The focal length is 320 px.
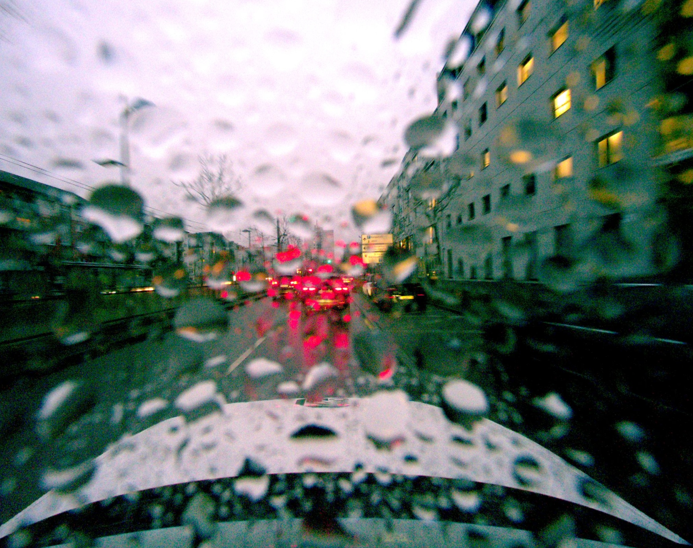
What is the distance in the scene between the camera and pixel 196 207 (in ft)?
49.1

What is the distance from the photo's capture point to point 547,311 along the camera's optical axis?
366 cm

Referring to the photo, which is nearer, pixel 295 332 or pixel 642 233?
pixel 295 332

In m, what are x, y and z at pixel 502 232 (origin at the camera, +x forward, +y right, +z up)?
(24.04, 10.82, 2.86)

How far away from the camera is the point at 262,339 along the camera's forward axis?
302 inches

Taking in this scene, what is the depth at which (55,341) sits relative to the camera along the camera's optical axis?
5836mm

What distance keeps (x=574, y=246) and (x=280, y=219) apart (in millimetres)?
31812

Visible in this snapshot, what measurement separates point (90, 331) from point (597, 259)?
1950 centimetres

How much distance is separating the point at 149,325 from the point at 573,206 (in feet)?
63.7

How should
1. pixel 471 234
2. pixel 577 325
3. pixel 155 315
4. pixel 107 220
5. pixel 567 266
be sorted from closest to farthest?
pixel 577 325 < pixel 155 315 < pixel 567 266 < pixel 471 234 < pixel 107 220

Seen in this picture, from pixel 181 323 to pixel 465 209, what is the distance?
26.6 meters

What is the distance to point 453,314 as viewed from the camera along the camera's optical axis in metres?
11.0

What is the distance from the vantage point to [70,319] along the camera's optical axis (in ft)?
20.8

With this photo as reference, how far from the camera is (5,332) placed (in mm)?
4997

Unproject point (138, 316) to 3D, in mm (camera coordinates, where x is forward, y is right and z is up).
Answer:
(8802, -5993, -1200)

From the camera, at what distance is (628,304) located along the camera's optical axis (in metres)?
2.89

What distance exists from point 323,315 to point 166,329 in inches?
199

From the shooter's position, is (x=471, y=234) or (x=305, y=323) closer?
(x=305, y=323)

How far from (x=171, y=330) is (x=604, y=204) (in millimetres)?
18199

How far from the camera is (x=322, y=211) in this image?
28.1 metres

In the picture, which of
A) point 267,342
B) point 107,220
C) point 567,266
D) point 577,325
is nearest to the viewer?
point 577,325

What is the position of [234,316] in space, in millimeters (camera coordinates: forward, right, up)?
(12230, -4399, -1609)

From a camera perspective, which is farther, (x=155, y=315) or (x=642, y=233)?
(x=642, y=233)
